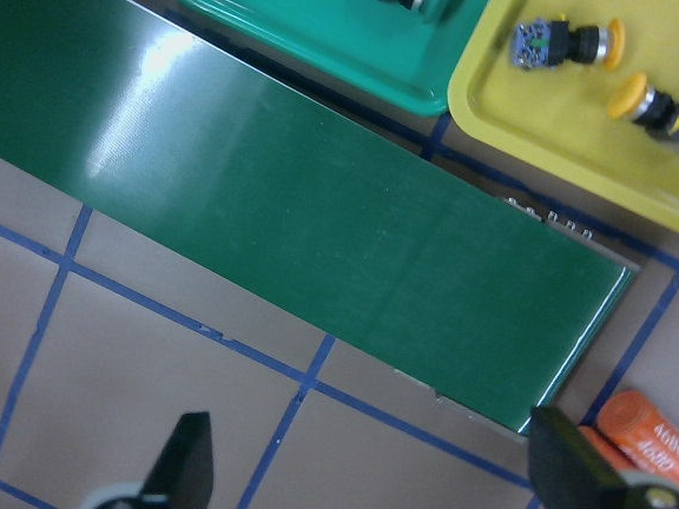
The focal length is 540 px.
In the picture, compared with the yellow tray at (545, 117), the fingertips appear lower.
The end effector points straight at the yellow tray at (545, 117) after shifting 0.166 m to the right and 0.121 m up.
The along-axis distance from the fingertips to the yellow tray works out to 0.299 m.
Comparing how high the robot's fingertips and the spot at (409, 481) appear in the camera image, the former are higher.
